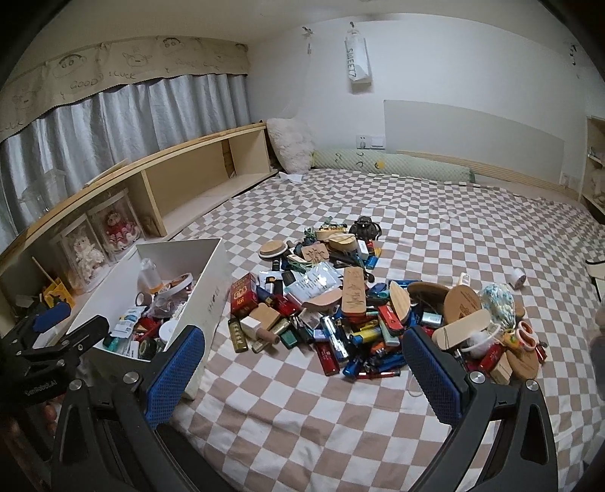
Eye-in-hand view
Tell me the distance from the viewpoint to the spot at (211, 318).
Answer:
About 0.397 m.
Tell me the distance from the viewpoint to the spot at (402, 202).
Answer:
About 0.813 m.
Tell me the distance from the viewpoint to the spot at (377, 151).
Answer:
About 1.145 m.
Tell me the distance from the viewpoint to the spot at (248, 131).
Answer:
About 0.979 m.
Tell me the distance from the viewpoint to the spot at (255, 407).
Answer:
About 0.283 m.
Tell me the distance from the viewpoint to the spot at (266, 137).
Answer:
About 1.109 m.
